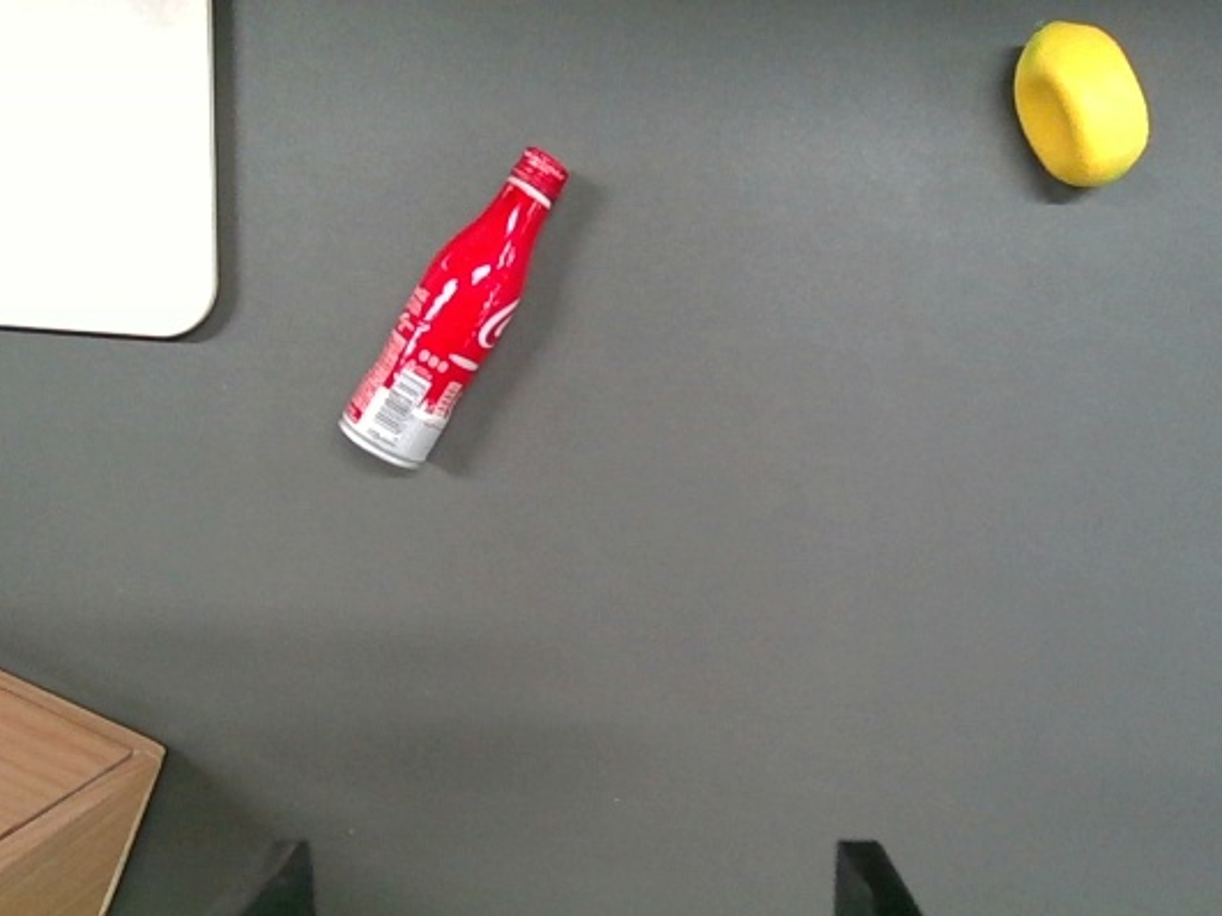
> Give me the width of the coke bottle, please. A rough figure will do.
51 mm
> What is the longest dimension of the coke bottle? A rough figure will do.
190 mm
> Depth of the beige tray from the viewer? A rough figure will do.
516 mm
